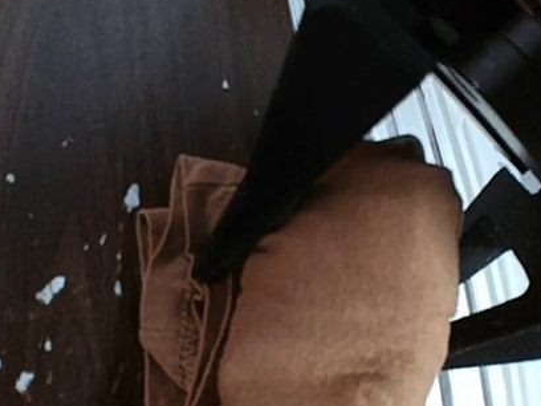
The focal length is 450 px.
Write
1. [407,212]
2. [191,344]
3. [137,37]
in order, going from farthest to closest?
[137,37] → [191,344] → [407,212]

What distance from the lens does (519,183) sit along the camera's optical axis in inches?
4.40

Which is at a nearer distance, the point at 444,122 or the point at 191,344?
the point at 191,344

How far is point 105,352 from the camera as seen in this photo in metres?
0.097

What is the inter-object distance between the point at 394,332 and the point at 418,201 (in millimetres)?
25

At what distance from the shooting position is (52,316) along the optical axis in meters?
0.093

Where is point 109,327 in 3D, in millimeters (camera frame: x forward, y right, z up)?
(100, -39, -29)

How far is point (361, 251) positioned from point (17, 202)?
8.1cm

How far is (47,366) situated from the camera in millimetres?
89

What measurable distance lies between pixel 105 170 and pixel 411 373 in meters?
0.089

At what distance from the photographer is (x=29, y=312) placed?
3.58 inches

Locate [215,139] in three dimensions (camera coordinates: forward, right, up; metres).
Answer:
(0.136, -0.017, 0.019)

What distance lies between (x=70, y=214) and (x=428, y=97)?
0.594ft

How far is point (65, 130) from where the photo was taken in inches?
4.34

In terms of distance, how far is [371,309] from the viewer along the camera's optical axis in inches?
2.98

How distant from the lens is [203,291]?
108 mm

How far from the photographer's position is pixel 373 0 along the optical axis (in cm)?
5.6

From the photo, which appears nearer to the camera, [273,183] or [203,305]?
[273,183]

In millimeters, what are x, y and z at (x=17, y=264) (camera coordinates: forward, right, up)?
(93, -59, -14)

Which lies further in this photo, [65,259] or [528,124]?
[65,259]

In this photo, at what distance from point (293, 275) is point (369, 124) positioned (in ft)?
0.099

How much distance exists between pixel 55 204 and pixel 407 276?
0.274ft

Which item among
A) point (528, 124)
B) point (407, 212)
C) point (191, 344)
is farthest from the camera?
point (191, 344)
